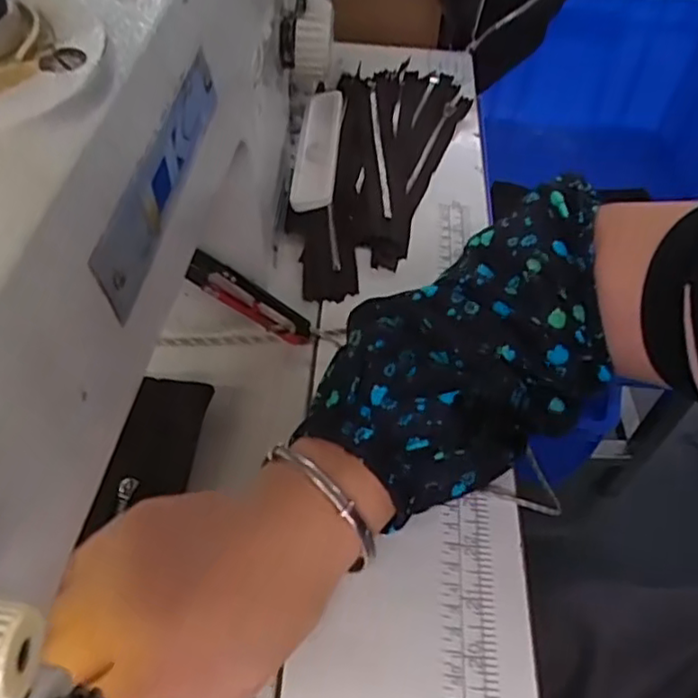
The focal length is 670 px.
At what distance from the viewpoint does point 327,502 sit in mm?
275

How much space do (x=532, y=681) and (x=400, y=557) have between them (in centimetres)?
7.8

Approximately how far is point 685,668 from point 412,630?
0.23 meters

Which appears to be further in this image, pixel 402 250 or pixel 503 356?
pixel 402 250

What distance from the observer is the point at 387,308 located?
1.090 ft

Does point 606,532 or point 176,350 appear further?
point 606,532

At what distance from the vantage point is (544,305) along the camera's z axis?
1.071 ft

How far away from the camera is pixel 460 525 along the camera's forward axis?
1.103 feet

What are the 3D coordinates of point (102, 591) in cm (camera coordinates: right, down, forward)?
(-9.2, 9.0, 25.0)

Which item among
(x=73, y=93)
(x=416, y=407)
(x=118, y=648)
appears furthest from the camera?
(x=416, y=407)

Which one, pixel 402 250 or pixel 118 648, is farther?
pixel 402 250

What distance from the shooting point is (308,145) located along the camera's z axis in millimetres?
400

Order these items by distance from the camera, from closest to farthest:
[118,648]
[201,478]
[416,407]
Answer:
1. [118,648]
2. [416,407]
3. [201,478]

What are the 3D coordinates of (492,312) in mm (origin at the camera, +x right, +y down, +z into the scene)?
(69, -18, 324)

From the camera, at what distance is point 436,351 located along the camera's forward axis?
0.31 metres

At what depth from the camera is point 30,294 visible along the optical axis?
0.14 metres

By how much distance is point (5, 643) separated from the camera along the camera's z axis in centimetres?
9.6

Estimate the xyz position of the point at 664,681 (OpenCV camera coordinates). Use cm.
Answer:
(19.7, 20.8, 42.0)

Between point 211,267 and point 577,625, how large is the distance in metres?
0.34

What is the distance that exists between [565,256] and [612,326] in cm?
4.3

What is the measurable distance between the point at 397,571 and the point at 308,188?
0.21 metres

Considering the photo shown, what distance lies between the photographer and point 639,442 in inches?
40.18

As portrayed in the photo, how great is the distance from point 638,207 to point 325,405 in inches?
7.92
